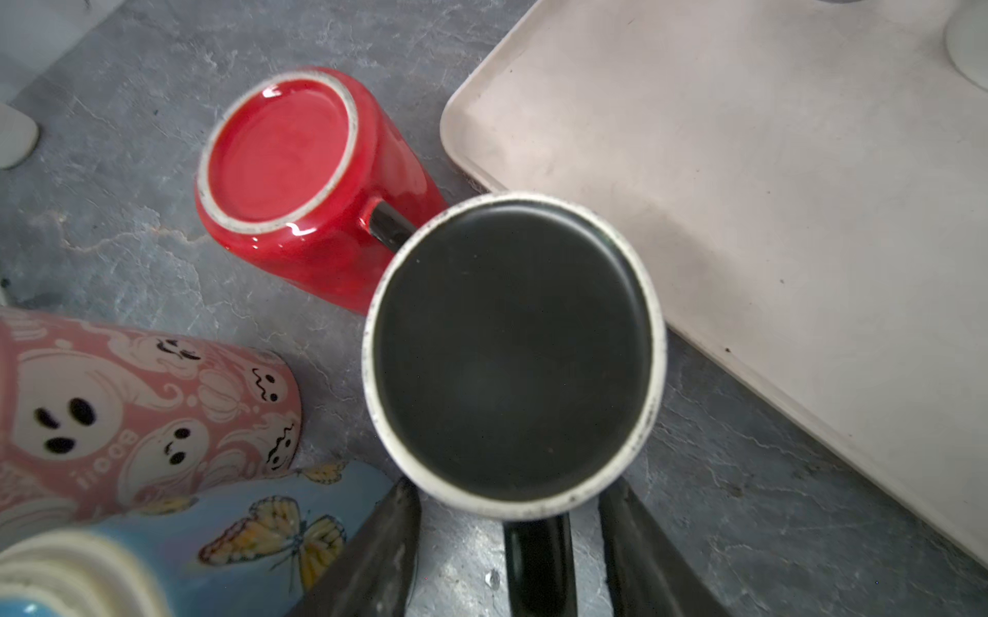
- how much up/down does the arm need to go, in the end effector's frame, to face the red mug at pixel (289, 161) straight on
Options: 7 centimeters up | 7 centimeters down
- 7 centimeters up
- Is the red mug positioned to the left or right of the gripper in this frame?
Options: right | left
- left
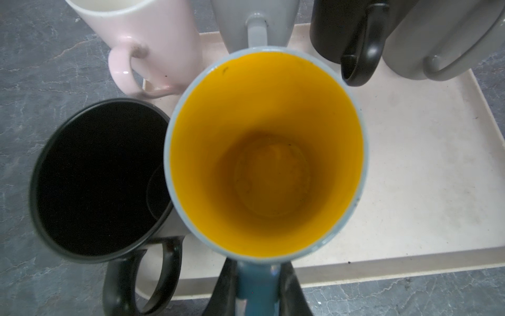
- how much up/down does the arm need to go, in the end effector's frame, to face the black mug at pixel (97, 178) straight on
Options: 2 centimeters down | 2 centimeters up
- 2 centimeters up
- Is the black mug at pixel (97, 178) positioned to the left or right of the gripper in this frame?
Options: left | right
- left
